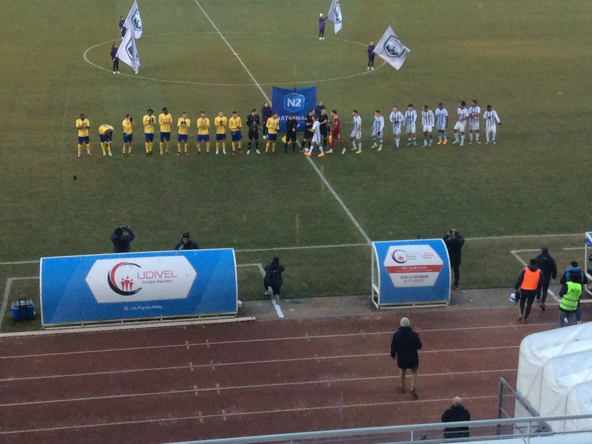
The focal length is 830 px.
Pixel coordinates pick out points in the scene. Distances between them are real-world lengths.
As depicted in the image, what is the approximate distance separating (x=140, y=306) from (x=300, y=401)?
4364mm

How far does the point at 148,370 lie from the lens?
14.9 m

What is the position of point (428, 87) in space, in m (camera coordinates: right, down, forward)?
(5.87, -5.96, 36.66)

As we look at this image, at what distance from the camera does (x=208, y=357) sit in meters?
15.4

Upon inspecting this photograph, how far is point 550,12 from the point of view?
5622 cm

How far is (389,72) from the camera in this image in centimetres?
3987

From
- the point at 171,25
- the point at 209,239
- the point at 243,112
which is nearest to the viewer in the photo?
the point at 209,239

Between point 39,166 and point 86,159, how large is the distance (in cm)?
148

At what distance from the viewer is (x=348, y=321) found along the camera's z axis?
16.8 meters

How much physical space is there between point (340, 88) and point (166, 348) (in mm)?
22582

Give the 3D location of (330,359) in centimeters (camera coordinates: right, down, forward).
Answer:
(64, 253, 1531)

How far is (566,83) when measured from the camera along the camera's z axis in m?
37.3

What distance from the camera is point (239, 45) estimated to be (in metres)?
46.0

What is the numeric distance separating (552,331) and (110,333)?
9.01m

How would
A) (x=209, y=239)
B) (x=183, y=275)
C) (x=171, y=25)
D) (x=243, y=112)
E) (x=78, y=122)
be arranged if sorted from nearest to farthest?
(x=183, y=275)
(x=209, y=239)
(x=78, y=122)
(x=243, y=112)
(x=171, y=25)

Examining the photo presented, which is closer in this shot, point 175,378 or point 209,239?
point 175,378

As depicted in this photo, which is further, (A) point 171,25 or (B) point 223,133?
(A) point 171,25

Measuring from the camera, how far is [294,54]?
143ft

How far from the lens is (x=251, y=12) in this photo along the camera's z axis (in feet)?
186

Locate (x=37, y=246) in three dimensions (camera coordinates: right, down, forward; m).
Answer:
(-6.37, 0.61, 20.39)

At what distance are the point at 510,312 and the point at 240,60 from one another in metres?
27.8

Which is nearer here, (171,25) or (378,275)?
(378,275)

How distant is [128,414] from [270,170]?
13.3 metres
